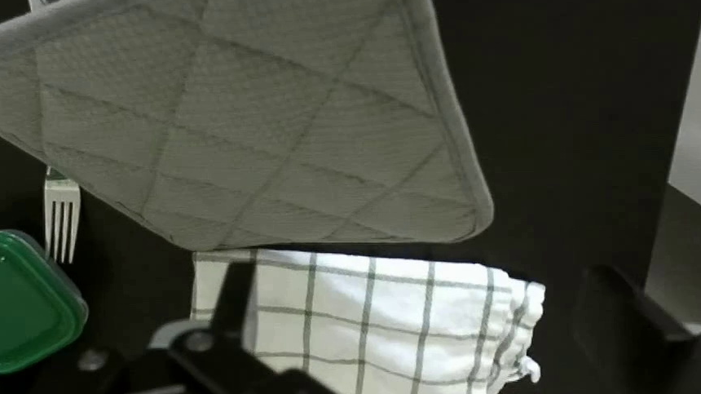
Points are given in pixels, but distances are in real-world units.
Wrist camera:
As the crow flies, the spot at x=105, y=54 to the spot at x=9, y=215 is 219 mm.
Depth comparison of the spot at x=540, y=158 and the spot at x=105, y=54: the farther is the spot at x=540, y=158.
Seen from the camera, of the spot at x=673, y=128 and the spot at x=138, y=15 the further one is the spot at x=673, y=128.
Looking through the camera, the spot at x=103, y=375 is about 98 mm away.
Straight-line distance, the spot at x=440, y=272 to the spot at x=138, y=15: 263 mm.
The direct distance between the spot at x=540, y=158 and the spot at x=103, y=375 works out to 339 mm.
